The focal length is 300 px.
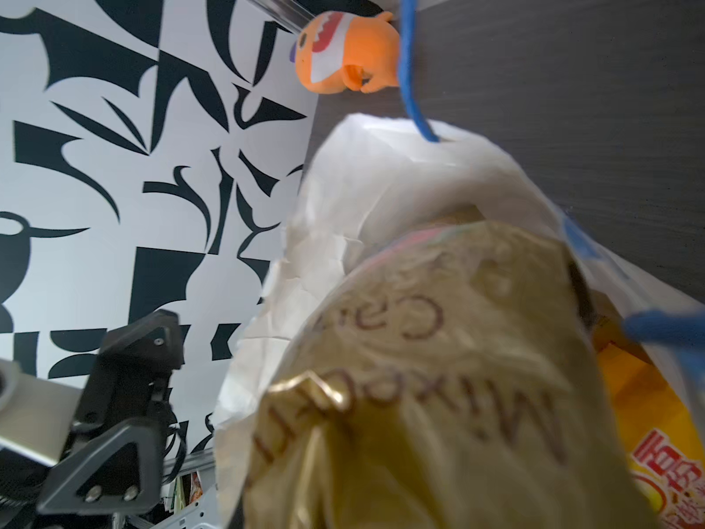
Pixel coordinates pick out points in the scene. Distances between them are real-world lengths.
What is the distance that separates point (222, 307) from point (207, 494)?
35.7 centimetres

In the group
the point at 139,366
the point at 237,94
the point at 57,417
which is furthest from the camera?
the point at 237,94

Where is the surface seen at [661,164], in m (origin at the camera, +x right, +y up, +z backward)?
(0.233, 0.072, -0.266)

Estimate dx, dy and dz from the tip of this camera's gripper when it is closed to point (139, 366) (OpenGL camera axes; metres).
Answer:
(-0.172, -0.032, -0.141)

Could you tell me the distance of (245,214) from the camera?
2.136ft

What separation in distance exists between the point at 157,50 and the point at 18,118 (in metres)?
0.230

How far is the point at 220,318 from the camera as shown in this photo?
690 mm

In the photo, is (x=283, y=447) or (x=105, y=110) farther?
(x=105, y=110)

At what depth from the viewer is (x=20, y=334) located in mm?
441

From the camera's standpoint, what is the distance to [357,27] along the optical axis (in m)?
0.438

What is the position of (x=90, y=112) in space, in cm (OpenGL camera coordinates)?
(-42.3, 23.2, -42.4)

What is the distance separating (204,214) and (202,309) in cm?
21.3

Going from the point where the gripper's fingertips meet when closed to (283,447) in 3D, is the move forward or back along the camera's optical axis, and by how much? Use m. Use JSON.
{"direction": "back", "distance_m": 0.035}

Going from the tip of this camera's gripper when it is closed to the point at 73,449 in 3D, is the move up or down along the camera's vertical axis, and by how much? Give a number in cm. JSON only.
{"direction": "down", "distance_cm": 7.1}

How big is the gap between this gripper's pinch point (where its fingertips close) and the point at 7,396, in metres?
0.226

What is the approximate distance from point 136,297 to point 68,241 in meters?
0.153

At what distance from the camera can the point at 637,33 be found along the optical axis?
282 mm

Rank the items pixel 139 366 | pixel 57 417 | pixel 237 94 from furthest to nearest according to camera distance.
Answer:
pixel 237 94
pixel 139 366
pixel 57 417

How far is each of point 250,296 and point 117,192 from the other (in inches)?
13.93

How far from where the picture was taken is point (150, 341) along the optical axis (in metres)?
0.221

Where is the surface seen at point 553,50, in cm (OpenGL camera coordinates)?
(19.2, 19.5, -32.2)

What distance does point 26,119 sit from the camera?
377 millimetres

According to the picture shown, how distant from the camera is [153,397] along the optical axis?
232mm

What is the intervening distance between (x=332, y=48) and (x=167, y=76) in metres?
0.293

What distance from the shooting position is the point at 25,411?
0.171 meters

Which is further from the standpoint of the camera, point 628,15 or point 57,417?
point 628,15

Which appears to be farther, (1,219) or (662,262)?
(1,219)
